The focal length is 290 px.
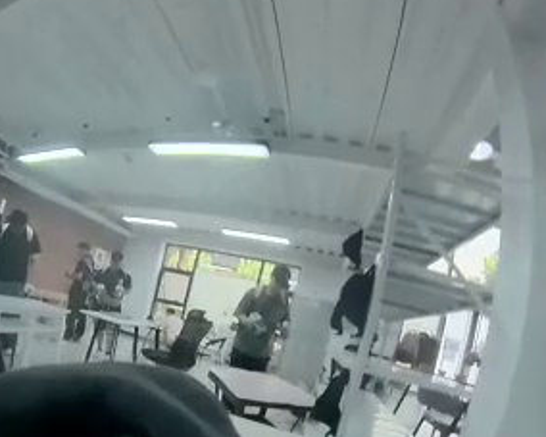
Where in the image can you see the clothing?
(108, 422)

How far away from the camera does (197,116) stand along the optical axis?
292.6 centimetres

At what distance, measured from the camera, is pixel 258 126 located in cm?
292.1

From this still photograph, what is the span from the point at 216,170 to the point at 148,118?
1.133 m

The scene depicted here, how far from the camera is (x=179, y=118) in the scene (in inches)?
117.48

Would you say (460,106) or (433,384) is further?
(460,106)

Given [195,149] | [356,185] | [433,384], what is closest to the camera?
[433,384]

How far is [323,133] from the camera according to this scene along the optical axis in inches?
111.05

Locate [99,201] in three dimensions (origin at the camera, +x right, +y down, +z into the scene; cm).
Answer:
(-296.6, -46.4, 469.9)

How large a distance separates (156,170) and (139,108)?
135.5 centimetres

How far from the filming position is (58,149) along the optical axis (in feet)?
9.981

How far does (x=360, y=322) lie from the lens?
1028mm

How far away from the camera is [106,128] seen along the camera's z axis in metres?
3.225

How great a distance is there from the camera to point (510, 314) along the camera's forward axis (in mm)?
779

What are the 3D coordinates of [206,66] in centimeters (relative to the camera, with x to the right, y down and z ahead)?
(-48.5, -121.2, 230.2)

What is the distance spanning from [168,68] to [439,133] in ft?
7.077

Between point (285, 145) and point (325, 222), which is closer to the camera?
point (285, 145)

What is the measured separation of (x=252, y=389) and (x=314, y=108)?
225.2 cm
